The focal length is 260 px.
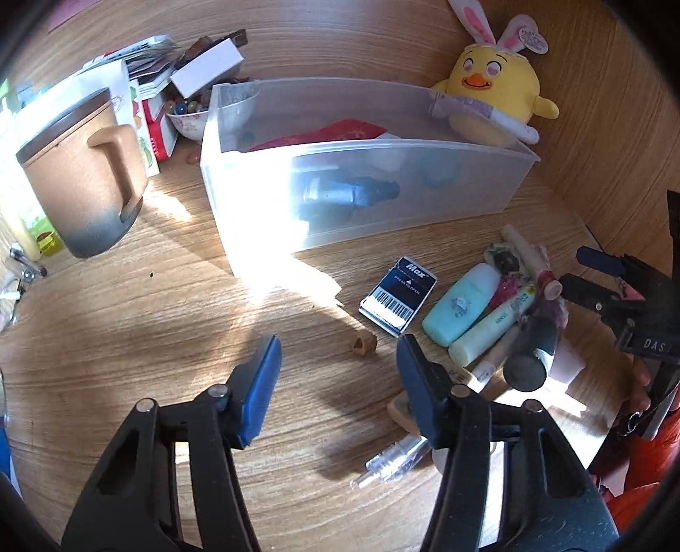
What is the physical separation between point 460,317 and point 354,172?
0.098m

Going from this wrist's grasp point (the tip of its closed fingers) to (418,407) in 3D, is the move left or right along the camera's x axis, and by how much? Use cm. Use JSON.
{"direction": "right", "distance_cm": 2.7}

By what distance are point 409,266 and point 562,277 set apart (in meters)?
0.120

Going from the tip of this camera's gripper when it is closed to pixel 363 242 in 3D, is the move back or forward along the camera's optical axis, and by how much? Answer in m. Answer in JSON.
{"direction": "forward", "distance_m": 0.047}

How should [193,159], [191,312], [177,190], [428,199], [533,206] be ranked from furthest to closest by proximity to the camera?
[533,206] > [193,159] > [177,190] > [428,199] > [191,312]

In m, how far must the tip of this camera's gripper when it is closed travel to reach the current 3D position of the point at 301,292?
0.038

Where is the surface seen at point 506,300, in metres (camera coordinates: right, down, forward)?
(0.108, 0.017, 0.146)

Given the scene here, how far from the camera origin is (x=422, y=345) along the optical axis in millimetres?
137

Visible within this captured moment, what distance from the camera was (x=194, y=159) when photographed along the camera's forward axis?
219mm

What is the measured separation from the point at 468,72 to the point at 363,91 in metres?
0.191

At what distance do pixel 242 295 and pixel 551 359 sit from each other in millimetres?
175

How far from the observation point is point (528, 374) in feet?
0.324

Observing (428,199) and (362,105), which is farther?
(362,105)

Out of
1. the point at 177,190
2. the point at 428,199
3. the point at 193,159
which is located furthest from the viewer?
the point at 193,159

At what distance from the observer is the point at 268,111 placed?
21.2cm

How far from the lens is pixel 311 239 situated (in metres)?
0.159

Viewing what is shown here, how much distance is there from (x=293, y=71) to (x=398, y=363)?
36.0 cm

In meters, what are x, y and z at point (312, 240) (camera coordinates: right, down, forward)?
(-0.018, -0.021, 0.161)

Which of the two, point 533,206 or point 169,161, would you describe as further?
point 533,206

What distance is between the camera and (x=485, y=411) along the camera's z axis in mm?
62

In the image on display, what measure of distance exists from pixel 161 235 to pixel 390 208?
16.9 centimetres

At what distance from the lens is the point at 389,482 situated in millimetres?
92

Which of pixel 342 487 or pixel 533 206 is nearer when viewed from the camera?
pixel 342 487

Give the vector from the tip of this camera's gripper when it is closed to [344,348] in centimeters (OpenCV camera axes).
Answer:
(0.2, 0.3, 0.2)

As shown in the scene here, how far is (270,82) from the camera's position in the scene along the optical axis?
18.6 centimetres

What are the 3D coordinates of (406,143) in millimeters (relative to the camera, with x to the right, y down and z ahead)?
(33, -67, 119)

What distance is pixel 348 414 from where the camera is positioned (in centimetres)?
11.2
